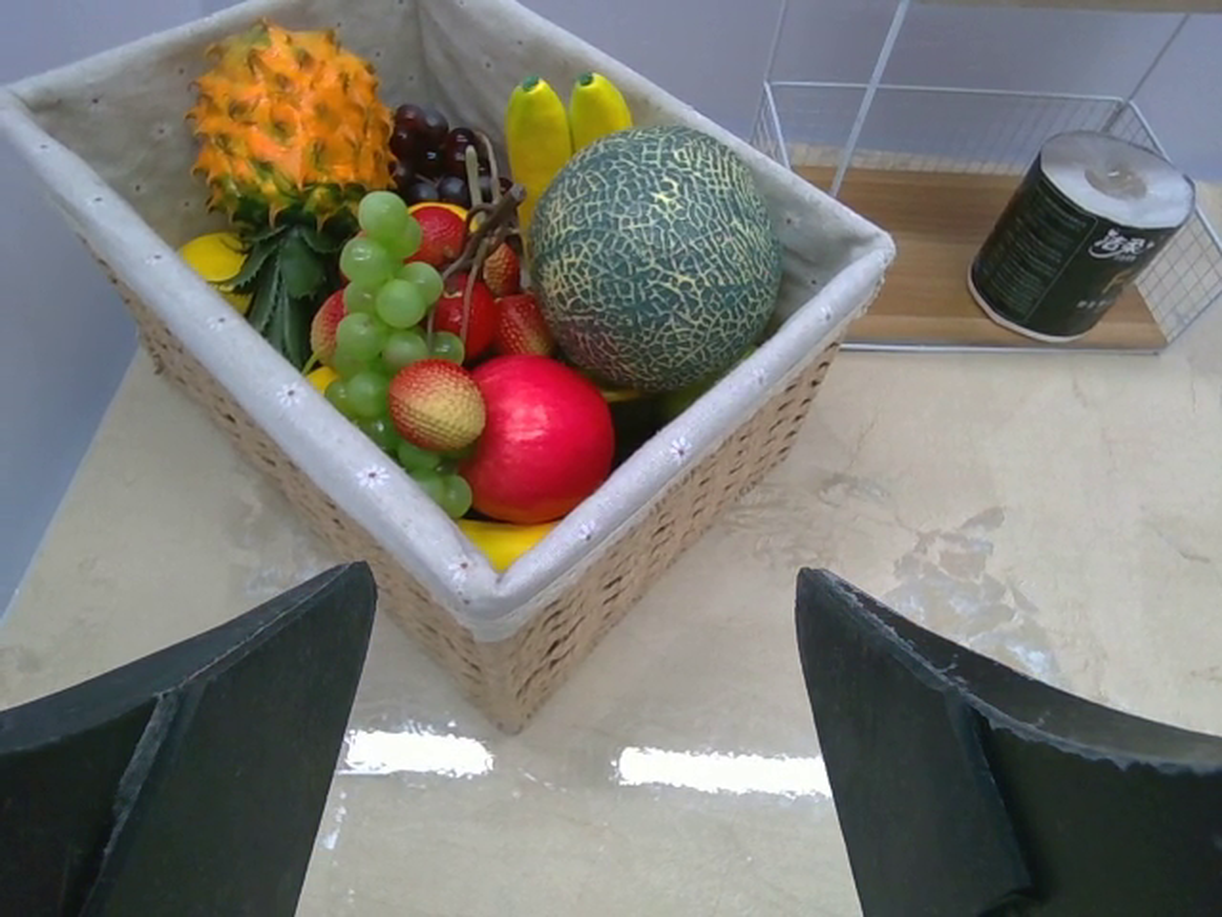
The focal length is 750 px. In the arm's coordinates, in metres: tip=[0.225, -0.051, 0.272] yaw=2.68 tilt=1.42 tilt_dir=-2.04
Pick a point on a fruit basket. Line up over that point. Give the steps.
Fruit basket: at (100, 128)
Spot straight below the gripper: (574, 801)
Error right in the image: about -0.246 m
Error up in the image: about 0.279 m
Image right, in the arm's axes = (cos(yaw), sin(yaw)) = (cos(2.68), sin(2.68)) = (-0.895, 0.445)
Image up, in the arm's axes = (-sin(yaw), cos(yaw)) = (-0.445, -0.895)
Move = error right * image right + error up * image up = -0.246 * (-0.895, 0.445) + 0.279 * (-0.445, -0.895) = (0.096, -0.359) m
New position = tip + move = (0.225, -0.051) + (0.096, -0.359) = (0.321, -0.410) m
Length of the move = sqrt(0.096^2 + (-0.359)^2) = 0.372 m
Already lined up (within 0.02 m)? 0.372 >= 0.02, so no
